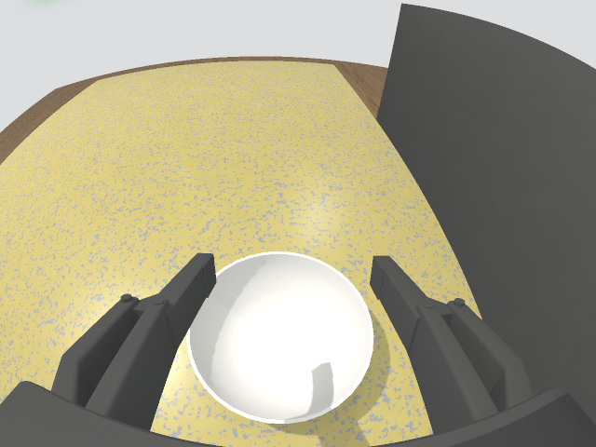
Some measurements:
The direct distance between the bowl at pixel (281, 338) and the spot at pixel (47, 294) works out to 31.7cm.
Comparing the bowl at pixel (281, 338) and the spot at pixel (359, 262), the smaller distance from the camera belongs to the bowl at pixel (281, 338).
The distance from the camera to the spot at pixel (568, 198) is 30.5cm.
Measured from the camera, the spot at pixel (47, 294) is 23.7cm away.
The distance from the camera to the spot at pixel (519, 199) is 43.6cm.
Judging by eye, the spot at pixel (443, 293) is 29.4cm from the camera.
The spot at pixel (272, 200) is at a depth of 38.5cm.
From the lens, the spot at pixel (78, 139) is about 50.2cm away.
